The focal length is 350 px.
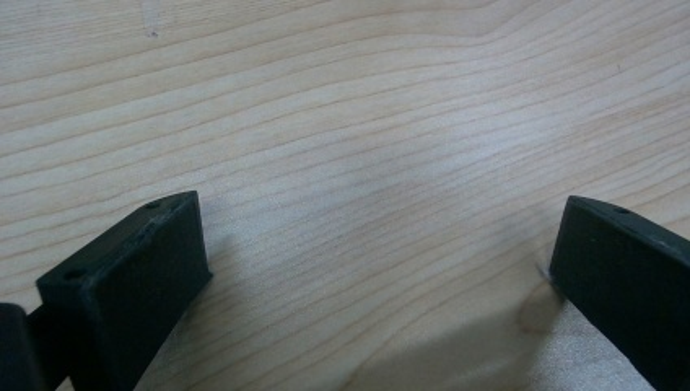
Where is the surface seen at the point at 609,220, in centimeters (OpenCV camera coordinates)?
(5.3, 0.5, 7.0)

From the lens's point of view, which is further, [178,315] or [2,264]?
[2,264]

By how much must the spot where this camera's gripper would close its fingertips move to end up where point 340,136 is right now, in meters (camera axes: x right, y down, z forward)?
(-0.011, -0.027, 0.004)

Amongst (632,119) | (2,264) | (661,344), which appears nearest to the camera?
(661,344)

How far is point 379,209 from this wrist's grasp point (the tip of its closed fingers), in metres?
0.007

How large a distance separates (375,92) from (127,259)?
93 millimetres

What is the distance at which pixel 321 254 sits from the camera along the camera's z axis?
10.1 centimetres

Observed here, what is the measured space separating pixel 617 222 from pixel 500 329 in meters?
0.041

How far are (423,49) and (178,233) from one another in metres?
0.108

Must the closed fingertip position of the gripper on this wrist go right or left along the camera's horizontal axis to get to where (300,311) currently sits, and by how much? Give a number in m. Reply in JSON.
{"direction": "left", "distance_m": 0.022}

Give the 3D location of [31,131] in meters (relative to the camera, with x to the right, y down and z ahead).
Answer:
(-0.104, -0.021, 0.116)

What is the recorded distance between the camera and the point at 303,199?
0.355 ft

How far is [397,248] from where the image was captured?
102 millimetres

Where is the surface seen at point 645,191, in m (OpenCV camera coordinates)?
(0.094, -0.001, 0.110)

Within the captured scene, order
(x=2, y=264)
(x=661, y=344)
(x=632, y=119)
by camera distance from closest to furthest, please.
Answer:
(x=661, y=344)
(x=2, y=264)
(x=632, y=119)

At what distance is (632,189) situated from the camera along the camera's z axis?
110 millimetres

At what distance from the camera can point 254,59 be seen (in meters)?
0.130

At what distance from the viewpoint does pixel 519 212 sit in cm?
10.7

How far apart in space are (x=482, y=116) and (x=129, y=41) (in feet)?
0.436

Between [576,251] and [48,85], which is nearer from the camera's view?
[576,251]

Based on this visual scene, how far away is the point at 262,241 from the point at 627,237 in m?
0.085

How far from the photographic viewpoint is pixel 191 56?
130 mm

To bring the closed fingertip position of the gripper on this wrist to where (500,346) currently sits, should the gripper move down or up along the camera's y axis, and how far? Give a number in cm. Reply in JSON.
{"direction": "down", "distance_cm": 3.2}

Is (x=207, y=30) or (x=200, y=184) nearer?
(x=200, y=184)

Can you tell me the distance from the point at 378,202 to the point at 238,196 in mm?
43

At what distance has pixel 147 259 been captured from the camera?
64 mm

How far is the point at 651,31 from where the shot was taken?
0.138 meters
